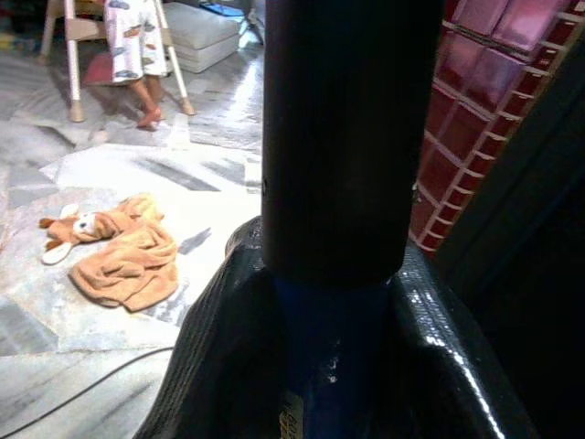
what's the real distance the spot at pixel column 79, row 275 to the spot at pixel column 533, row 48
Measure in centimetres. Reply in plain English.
Straight-line distance, the spot at pixel column 79, row 275 to the spot at pixel column 533, row 48: 103.5 cm.
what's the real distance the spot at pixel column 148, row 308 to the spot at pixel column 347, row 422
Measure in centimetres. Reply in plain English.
Straight-line distance, the spot at pixel column 148, row 308 to the spot at pixel column 347, row 422: 98.6 cm.
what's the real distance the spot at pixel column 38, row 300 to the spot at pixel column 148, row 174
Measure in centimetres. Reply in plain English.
Straight-line distance, the spot at pixel column 38, row 300 to the spot at pixel column 148, row 174: 60.8 cm.
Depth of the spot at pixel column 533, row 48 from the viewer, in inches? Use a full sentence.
The camera is separated from the spot at pixel column 533, row 48 by 11.1 in.
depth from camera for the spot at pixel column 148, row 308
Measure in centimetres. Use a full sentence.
The depth of the spot at pixel column 148, row 308 is 95.7 cm.
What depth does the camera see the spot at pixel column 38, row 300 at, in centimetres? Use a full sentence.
The z-distance from the camera to the spot at pixel column 38, row 300 is 90.3 cm.
